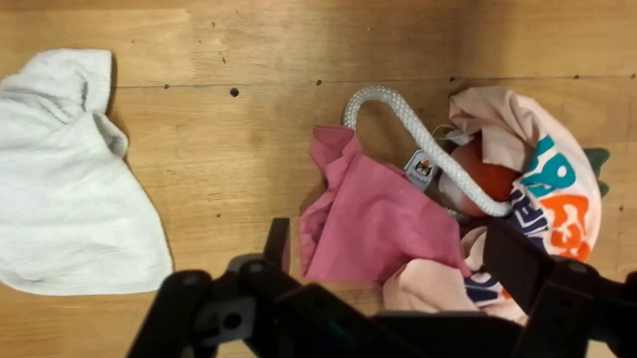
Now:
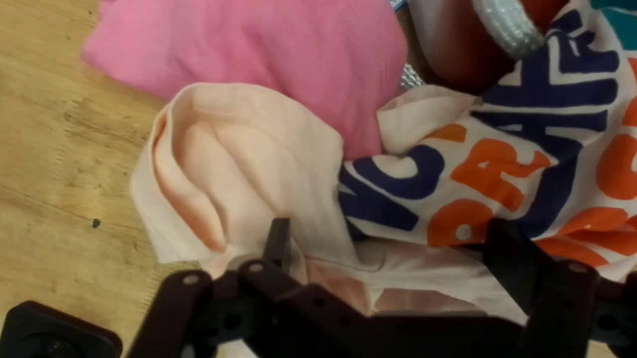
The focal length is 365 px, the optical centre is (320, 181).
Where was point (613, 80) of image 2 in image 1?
[544, 217]
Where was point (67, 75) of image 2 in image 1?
hidden
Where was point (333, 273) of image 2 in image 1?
hidden
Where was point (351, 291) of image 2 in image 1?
hidden
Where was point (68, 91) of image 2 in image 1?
hidden
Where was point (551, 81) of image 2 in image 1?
[522, 226]
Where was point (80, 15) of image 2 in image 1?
hidden
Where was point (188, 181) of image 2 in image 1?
hidden
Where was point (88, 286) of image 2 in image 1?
out of view
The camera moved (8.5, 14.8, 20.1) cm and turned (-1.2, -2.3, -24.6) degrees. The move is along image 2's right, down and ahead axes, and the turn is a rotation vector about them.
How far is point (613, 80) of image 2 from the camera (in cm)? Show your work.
In image 1: (544, 217)
Lens distortion: small
With the camera's turn undone = (544, 217) rotated by (1.2, 2.3, 24.6) degrees = (528, 305)
Shift in y = 305 − 80 = 225 px
Pixels from centre = 305 − 181 = 124 px
Depth = (focal length × move down − pixels from centre × move ahead) / shift = (365 × 14.8 − 124 × 20.1) / 225 = (5402 − 2492.4) / 225 = 2909.6 / 225 = 12.9 cm
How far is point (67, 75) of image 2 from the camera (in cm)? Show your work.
In image 1: hidden, so can't triangulate
Estimated depth ≈ 22.0 cm
